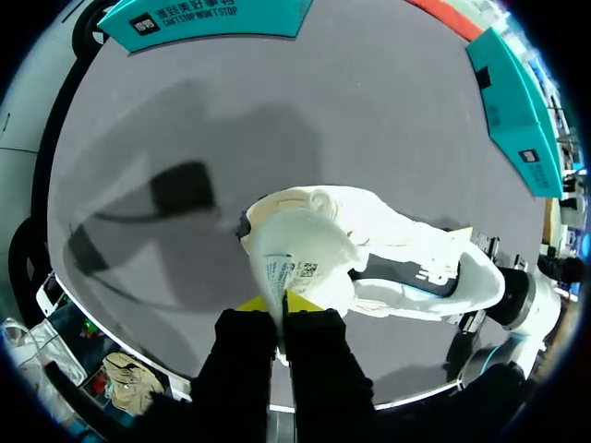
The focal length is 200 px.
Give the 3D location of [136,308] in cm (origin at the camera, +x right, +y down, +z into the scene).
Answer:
(-26.1, 15.0, 23.2)

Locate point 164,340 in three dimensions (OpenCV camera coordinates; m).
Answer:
(-0.212, 0.203, 0.236)

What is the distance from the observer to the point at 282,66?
199mm

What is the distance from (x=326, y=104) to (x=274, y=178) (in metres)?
0.112

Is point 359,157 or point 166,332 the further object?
point 166,332

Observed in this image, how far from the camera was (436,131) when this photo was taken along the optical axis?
202 millimetres

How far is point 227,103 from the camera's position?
20.4 cm

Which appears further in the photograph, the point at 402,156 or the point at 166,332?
the point at 166,332

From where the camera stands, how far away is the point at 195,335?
0.764ft

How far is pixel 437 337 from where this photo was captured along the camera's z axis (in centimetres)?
23.3

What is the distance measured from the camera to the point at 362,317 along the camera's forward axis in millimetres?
226

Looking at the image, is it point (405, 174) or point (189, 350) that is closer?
point (405, 174)

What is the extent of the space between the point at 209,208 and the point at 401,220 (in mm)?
222

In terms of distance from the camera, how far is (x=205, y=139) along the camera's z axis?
0.685 feet

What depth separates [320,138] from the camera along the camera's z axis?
8.17 inches

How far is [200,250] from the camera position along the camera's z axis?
220 mm

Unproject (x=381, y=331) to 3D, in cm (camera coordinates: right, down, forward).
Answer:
(13.5, 16.2, 22.9)

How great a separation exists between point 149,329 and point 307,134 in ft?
1.281

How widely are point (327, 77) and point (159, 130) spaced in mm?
238

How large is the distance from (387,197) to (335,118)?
0.368ft

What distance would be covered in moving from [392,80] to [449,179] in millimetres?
164
